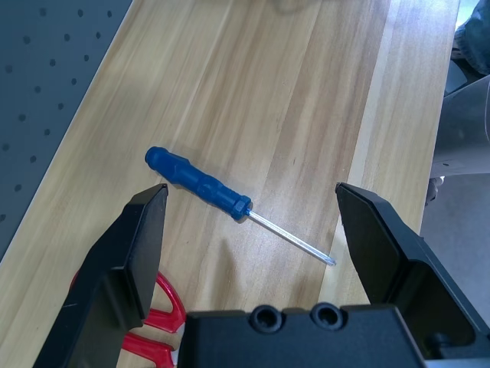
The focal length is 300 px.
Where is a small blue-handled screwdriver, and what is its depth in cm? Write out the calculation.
Pixel: (200, 182)
Opposite edges: (146, 152), (334, 261)
Apparent size = √((334 - 146)² + (261 - 152)²) = 217 px
Physical size ≈ 15.6 cm
Depth = focal length × physical size / apparent size = 300 × 15.6 / 217 = 21.6 cm
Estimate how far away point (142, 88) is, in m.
0.262
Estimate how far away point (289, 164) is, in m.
0.231
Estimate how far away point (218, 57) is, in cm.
26.5
